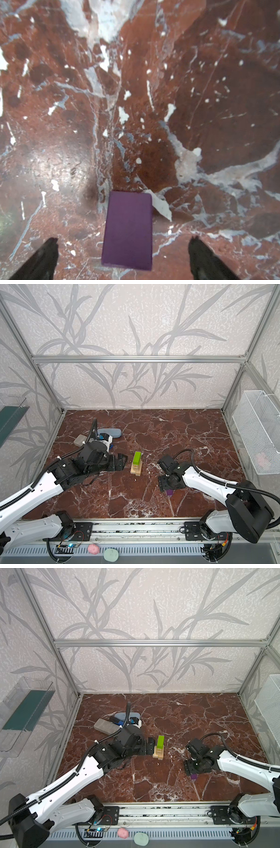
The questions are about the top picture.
Question: Which ways, and how much each, should the gripper shift so its fingertips land on the purple block at column 127, row 224?
Answer: right 0.005 m, up 0.003 m, forward 0.012 m

